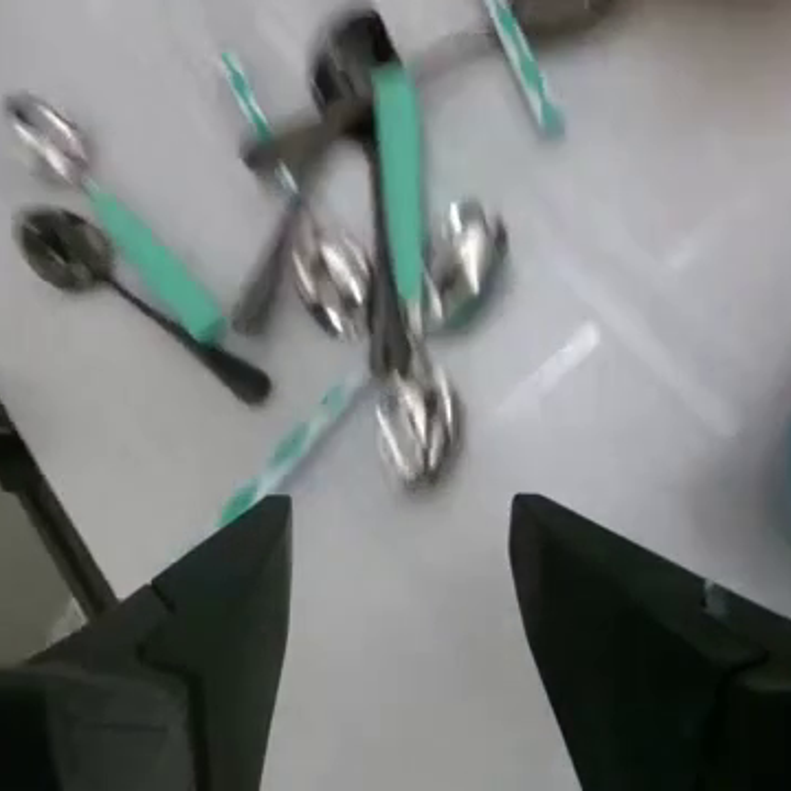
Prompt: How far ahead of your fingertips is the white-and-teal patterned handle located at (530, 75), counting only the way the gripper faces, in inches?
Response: 10.0 in

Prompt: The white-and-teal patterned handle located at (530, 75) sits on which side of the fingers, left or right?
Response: Right

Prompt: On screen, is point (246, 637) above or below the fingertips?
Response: Below

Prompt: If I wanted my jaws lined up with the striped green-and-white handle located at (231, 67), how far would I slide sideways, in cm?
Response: 6.3 cm to the left

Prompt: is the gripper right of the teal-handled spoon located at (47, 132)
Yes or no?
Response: Yes

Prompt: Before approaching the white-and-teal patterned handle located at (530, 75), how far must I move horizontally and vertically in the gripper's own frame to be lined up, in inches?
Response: 3.1 in to the right / 3.1 in up

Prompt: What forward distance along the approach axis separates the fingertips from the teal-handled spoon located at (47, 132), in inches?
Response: 13.5 in

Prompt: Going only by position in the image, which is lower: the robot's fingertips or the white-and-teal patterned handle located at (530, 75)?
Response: The robot's fingertips

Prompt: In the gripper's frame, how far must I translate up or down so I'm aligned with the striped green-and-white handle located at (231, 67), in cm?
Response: 8.8 cm up

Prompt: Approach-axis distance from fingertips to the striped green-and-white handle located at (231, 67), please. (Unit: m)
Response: 0.316 m

